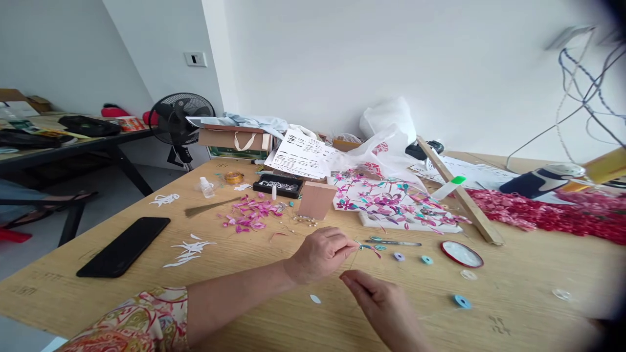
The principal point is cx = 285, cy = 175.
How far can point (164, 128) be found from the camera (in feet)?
3.025

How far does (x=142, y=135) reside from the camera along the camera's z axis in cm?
93.7

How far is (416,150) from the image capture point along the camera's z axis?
0.919m

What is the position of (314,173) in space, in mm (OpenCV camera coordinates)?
(111, -11, 587)

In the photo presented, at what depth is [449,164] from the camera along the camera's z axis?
831 millimetres

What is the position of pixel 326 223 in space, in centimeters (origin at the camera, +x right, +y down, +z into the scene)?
(11.1, 17.8, 42.3)

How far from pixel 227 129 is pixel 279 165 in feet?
0.925

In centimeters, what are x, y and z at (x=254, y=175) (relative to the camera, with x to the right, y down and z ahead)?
(-13.2, 0.1, 63.8)

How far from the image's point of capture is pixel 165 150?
4.327ft

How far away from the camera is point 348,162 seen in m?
0.622

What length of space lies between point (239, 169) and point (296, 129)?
1.233 feet

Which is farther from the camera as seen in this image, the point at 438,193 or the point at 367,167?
the point at 367,167

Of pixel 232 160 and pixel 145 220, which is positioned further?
pixel 232 160

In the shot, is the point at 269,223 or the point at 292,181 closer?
the point at 269,223

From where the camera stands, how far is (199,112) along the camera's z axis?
0.921 meters

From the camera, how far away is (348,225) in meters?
0.428

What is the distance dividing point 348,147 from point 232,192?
61.3 centimetres

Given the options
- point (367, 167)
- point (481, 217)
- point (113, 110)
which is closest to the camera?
point (481, 217)

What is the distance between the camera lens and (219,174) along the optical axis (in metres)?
0.627

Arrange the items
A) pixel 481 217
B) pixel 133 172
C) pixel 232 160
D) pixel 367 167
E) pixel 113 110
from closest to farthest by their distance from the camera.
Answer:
pixel 481 217, pixel 367 167, pixel 232 160, pixel 133 172, pixel 113 110

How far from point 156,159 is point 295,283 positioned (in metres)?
1.736

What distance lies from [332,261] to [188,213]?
16.19 inches

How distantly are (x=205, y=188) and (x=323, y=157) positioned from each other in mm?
506
